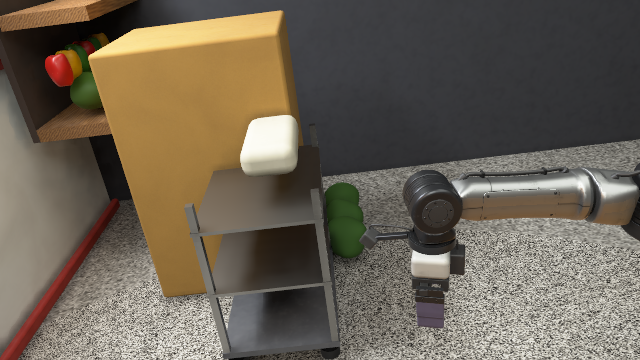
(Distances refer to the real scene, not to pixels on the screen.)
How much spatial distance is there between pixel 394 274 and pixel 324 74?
5.104 ft

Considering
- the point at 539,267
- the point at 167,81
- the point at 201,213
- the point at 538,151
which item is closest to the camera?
the point at 201,213

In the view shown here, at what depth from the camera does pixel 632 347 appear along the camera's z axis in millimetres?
2145

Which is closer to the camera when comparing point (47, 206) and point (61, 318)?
point (61, 318)

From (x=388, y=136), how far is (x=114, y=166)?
2.089m

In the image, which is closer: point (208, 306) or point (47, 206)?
point (208, 306)

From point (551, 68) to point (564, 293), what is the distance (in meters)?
1.826

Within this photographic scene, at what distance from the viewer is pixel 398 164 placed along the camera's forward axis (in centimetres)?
393.0

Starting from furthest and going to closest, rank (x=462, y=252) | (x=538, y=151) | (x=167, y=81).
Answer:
1. (x=538, y=151)
2. (x=167, y=81)
3. (x=462, y=252)

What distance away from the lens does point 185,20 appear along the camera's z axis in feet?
11.215

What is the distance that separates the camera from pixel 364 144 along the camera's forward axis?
12.629 feet

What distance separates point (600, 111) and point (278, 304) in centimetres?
285.1

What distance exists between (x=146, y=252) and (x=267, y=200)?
1.497m

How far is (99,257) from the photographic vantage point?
3289 mm

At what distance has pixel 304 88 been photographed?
11.962 ft

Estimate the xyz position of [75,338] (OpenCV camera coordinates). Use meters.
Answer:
(-1.254, 0.813, 2.613)

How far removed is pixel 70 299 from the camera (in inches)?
114.91

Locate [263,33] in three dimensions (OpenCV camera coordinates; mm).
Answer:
(-245, -635, 2209)

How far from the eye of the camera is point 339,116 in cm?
374.6

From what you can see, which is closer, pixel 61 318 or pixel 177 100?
pixel 177 100

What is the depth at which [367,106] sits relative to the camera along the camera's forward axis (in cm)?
371.8

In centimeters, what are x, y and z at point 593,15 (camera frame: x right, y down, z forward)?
(186.4, -112.1, 347.4)

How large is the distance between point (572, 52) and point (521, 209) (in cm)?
336.4
